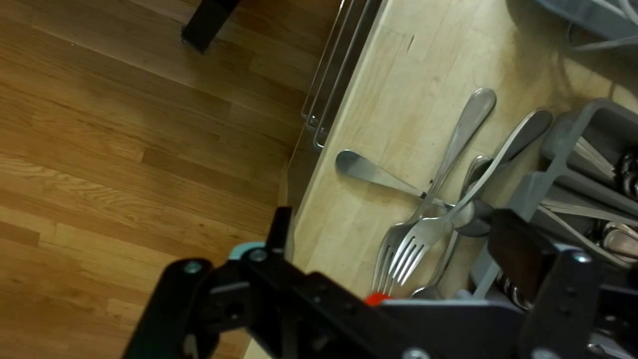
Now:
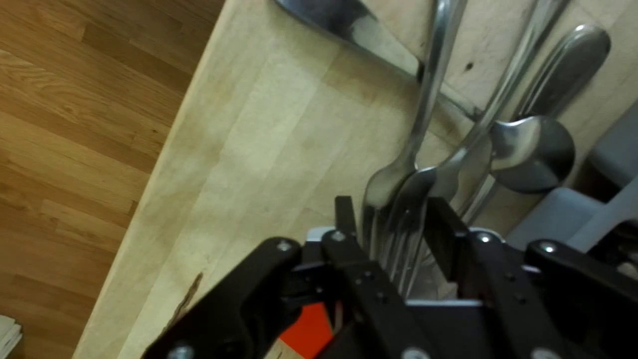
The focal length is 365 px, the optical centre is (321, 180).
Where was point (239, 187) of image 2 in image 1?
[328, 255]
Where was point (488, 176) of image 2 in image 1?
[454, 231]
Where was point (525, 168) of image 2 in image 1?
[472, 224]
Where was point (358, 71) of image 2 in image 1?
[379, 192]
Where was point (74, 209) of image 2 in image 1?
[134, 304]
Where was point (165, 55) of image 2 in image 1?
[207, 162]
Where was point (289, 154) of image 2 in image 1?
[352, 235]
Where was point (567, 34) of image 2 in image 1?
[473, 160]
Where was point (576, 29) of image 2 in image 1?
[477, 157]
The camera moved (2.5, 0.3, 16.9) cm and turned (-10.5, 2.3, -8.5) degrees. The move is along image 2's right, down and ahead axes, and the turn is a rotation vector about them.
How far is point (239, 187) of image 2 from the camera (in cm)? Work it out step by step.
Match in image 1: (328, 255)
Lens distortion: small
Corrected for the turn = (328, 255) rotated by (10.5, -2.3, 8.5) degrees = (307, 186)
Parallax in x = 307 − 239 = 68 px
Pixels from centre = 307 − 321 = -14 px
Depth = (focal length × move right − pixels from centre × move ahead) ÷ parallax = (365 × 2.5 − (-14) × 16.9) ÷ 68 = (912.5 − (-236.6)) ÷ 68 = 1149.1 ÷ 68 = 16.9 cm
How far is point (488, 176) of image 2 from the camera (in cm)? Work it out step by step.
Match in image 1: (454, 231)
Lens distortion: small
Corrected for the turn = (454, 231) rotated by (10.5, -2.3, 8.5) degrees = (432, 181)
Parallax in x = 432 − 488 = -56 px
Pixels from centre = 432 − 321 = 111 px
Depth = (focal length × move right − pixels from centre × move ahead) ÷ parallax = (365 × 2.5 − 111 × 16.9) ÷ (-56) = (912.5 − 1875.9) ÷ (-56) = -963.4 ÷ (-56) = 17.2 cm
